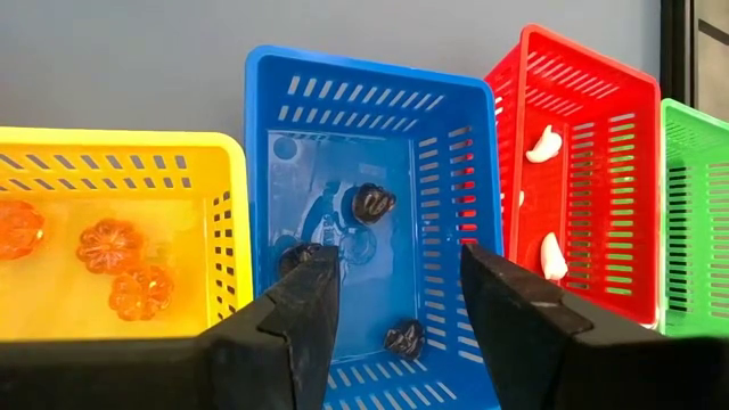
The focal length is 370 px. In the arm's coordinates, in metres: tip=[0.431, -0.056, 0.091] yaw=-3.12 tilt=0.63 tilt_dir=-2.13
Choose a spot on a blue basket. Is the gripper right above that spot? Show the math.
Blue basket: at (355, 121)
Where the gripper would land: (318, 266)
Offset right in the picture ≈ 0.014 m
Offset up in the picture ≈ 0.074 m
Picture right, in the arm's axes = (cos(yaw), sin(yaw)) = (cos(-3.12), sin(-3.12)) = (-1.000, -0.022)
Picture up, in the arm's axes = (-sin(yaw), cos(yaw)) = (0.022, -1.000)
Move = offset right × picture right + offset up × picture up = 0.014 × (-1.000, -0.022) + 0.074 × (0.022, -1.000) = (-0.012, -0.074) m
Goal = tip + move = (0.431, -0.056) + (-0.012, -0.074) = (0.419, -0.130) m
Distance to move = √((-0.012)² + (-0.074)²) = 0.075 m
Lined up (within 0.02 m)? 0.075 ≥ 0.02, so no
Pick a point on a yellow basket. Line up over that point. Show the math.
Yellow basket: at (157, 180)
Where the gripper would land: (318, 266)
Offset right in the picture ≈ -0.073 m
Offset up in the picture ≈ 0.034 m
Picture right, in the arm's axes = (cos(yaw), sin(yaw)) = (cos(-3.12), sin(-3.12)) = (-1.000, -0.022)
Picture up, in the arm's axes = (-sin(yaw), cos(yaw)) = (0.022, -1.000)
Move = offset right × picture right + offset up × picture up = -0.073 × (-1.000, -0.022) + 0.034 × (0.022, -1.000) = (0.074, -0.032) m
Goal = tip + move = (0.431, -0.056) + (0.074, -0.032) = (0.505, -0.088) m
Distance to move = √(0.074² + (-0.032)²) = 0.081 m
Lined up already (within 0.02 m)? 0.081 ≥ 0.02, so no
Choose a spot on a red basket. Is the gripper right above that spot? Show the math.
Red basket: at (565, 89)
Where the gripper would land: (318, 266)
Offset right in the picture ≈ 0.149 m
Offset up in the picture ≈ 0.111 m
Picture right, in the arm's axes = (cos(yaw), sin(yaw)) = (cos(-3.12), sin(-3.12)) = (-1.000, -0.022)
Picture up, in the arm's axes = (-sin(yaw), cos(yaw)) = (0.022, -1.000)
Move = offset right × picture right + offset up × picture up = 0.149 × (-1.000, -0.022) + 0.111 × (0.022, -1.000) = (-0.147, -0.114) m
Goal = tip + move = (0.431, -0.056) + (-0.147, -0.114) = (0.284, -0.170) m
Distance to move = √((-0.147)² + (-0.114)²) = 0.186 m
Lined up (within 0.02 m)? 0.186 ≥ 0.02, so no
